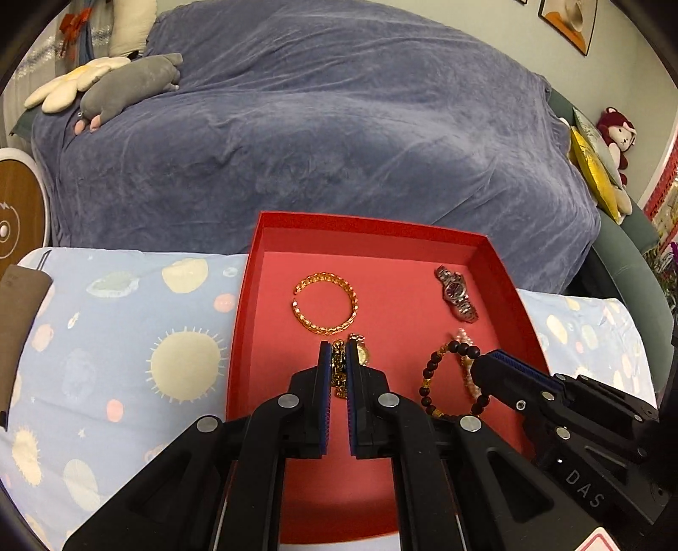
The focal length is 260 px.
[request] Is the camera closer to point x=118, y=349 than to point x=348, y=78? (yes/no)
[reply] yes
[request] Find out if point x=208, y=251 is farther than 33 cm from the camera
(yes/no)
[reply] yes
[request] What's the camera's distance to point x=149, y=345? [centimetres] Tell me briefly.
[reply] The camera is 17.0 cm from point x=149, y=345.
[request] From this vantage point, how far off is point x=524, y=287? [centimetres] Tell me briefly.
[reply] Close to 77.7 cm.
